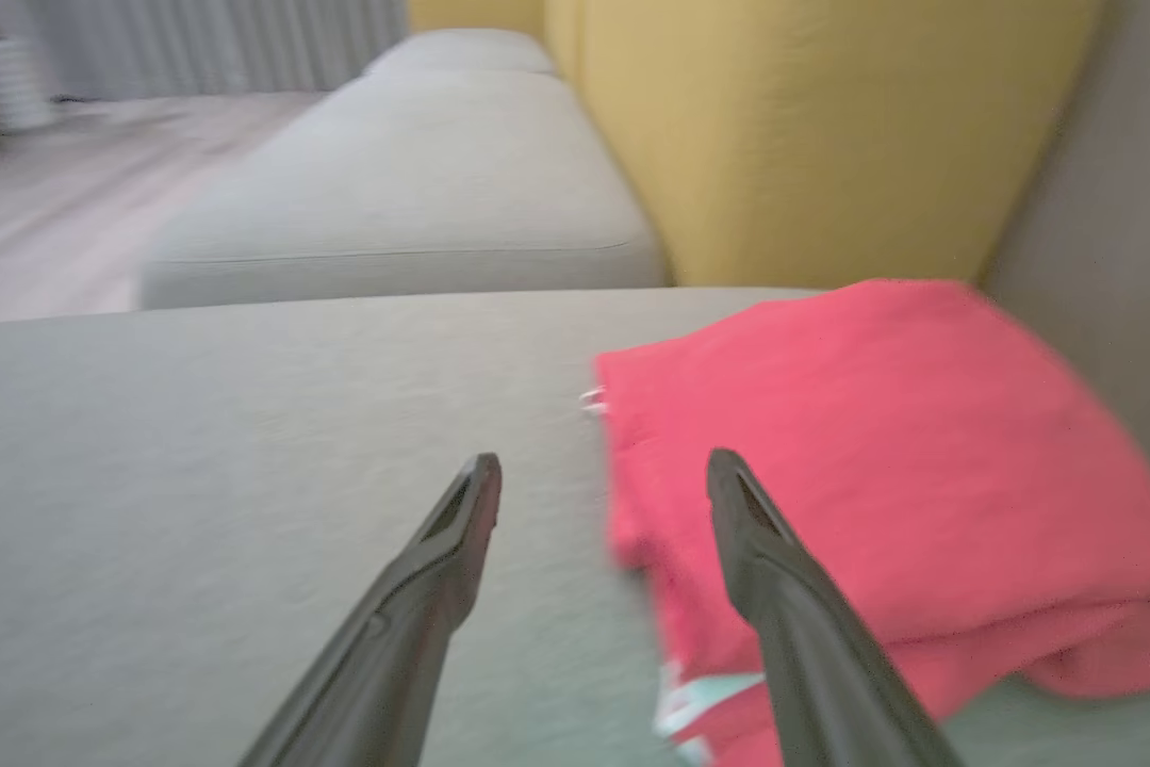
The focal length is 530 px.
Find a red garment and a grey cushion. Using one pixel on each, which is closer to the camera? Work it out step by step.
Red garment: at (893, 469), depth ≈ 17.8 cm
Grey cushion: at (234, 449), depth ≈ 22.4 cm
Depths: 17.8 < 22.4
Answer: red garment
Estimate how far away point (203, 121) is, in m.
2.344
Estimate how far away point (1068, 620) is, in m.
0.155
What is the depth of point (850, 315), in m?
0.214
